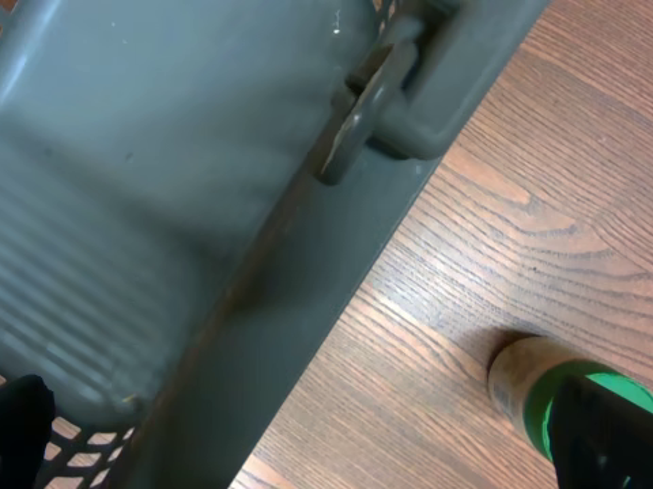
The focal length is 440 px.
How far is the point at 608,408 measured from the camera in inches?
3.08

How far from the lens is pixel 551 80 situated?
1.098 feet

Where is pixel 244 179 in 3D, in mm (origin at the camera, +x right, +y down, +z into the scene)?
(-60, -46, 313)

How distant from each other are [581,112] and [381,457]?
0.970ft

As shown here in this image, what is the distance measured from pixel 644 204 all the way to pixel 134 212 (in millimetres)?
369

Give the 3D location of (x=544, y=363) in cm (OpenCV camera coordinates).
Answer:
(13.2, 7.2, 28.0)

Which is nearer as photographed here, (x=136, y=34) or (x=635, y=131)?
(x=136, y=34)

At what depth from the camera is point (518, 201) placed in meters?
0.337

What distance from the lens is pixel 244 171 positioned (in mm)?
313

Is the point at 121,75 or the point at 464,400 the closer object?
the point at 121,75

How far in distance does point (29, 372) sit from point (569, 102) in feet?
1.474

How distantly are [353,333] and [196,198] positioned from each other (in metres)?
0.154

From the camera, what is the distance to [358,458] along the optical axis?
34.3cm

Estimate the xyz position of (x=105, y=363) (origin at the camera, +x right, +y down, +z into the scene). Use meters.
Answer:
(-0.167, 0.090, 0.319)

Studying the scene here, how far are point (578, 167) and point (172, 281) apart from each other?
0.308 m

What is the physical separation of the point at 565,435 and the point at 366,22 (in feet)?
0.954

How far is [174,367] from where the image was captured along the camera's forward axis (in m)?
0.319

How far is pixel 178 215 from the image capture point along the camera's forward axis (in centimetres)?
31.2

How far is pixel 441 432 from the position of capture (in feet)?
1.123

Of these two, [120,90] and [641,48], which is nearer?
[120,90]

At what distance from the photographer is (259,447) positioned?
1.117ft
